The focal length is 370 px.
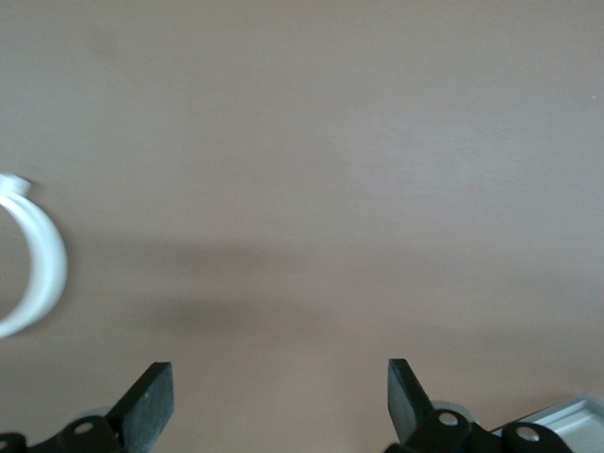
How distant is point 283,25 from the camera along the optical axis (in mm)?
368

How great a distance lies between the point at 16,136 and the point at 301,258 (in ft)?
1.057

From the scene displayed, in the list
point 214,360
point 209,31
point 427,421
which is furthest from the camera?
point 214,360

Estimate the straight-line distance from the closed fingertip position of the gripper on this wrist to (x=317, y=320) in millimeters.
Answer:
241

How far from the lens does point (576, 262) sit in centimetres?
39.6

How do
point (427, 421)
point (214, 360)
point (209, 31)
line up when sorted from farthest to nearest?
point (214, 360), point (209, 31), point (427, 421)

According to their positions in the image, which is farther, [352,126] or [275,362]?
[275,362]

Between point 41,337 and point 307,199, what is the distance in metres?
0.329

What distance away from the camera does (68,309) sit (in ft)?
1.301

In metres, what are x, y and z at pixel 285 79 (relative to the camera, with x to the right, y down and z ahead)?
(-0.020, -0.154, 0.373)

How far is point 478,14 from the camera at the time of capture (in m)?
0.369

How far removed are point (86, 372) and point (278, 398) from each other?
0.217 m

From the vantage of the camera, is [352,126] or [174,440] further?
[174,440]

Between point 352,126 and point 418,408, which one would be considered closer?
point 418,408

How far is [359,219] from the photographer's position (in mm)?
390

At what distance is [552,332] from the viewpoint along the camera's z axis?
40.4 centimetres

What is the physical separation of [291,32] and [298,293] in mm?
270

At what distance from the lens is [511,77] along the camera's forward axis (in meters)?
0.375

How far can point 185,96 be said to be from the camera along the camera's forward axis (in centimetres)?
37.4

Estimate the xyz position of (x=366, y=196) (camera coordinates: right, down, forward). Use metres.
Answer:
(0.065, -0.036, 0.387)

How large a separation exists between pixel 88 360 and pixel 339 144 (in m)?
0.363

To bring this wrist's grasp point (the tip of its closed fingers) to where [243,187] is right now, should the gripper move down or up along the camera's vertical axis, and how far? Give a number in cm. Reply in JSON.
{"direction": "up", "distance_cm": 10.8}

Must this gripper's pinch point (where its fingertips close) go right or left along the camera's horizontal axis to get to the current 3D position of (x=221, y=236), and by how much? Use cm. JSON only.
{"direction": "left", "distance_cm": 7.9}

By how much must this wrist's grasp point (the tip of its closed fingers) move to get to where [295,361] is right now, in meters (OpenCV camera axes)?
(0.000, 0.084, 0.241)

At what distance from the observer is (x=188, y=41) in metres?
0.368

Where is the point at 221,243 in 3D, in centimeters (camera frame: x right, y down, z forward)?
(-8.9, 1.4, 39.1)

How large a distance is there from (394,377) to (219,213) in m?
0.290
